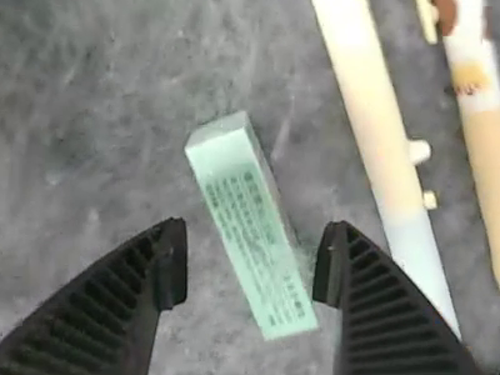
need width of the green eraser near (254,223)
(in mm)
My estimate is 16 millimetres.

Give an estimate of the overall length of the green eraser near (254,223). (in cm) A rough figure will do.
Roughly 6 centimetres at its longest.

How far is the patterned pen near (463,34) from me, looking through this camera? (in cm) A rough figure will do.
That's 14 centimetres.

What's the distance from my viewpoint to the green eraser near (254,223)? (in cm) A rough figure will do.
The camera is 14 centimetres from the green eraser near (254,223).

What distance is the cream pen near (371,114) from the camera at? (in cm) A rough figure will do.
I'd estimate 14 centimetres.

